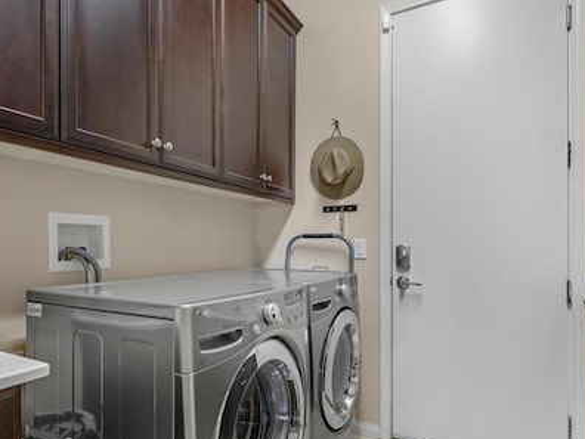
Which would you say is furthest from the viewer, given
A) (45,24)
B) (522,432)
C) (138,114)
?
(522,432)

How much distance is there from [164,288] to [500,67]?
193cm

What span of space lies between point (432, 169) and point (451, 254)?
0.47 meters

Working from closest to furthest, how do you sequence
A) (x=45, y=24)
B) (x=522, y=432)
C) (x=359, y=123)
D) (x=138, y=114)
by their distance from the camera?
(x=45, y=24), (x=138, y=114), (x=522, y=432), (x=359, y=123)

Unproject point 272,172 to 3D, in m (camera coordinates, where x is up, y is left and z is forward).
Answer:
(0.26, 0.12, 2.30)

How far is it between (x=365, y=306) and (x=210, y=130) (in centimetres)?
133

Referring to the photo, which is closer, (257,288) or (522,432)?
(257,288)

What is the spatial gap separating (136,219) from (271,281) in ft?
2.33

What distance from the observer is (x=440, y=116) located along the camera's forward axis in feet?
7.35

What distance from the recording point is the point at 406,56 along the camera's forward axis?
7.67 feet

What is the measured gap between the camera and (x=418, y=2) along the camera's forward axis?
2.32 m

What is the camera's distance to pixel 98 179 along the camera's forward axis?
1691 mm

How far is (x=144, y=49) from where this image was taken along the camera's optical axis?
1466 mm

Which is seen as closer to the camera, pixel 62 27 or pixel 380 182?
pixel 62 27

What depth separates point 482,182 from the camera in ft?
6.97

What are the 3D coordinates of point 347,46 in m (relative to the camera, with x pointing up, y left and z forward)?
(1.03, -0.32, 2.50)

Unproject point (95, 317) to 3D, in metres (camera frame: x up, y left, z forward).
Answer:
(-0.28, 0.57, 1.12)

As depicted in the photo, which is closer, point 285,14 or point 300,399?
point 300,399

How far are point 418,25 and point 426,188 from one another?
0.89 metres

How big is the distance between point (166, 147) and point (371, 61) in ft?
4.71

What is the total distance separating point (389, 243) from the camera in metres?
2.31

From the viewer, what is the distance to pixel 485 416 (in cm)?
206

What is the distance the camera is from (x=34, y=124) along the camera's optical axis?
1.12 metres
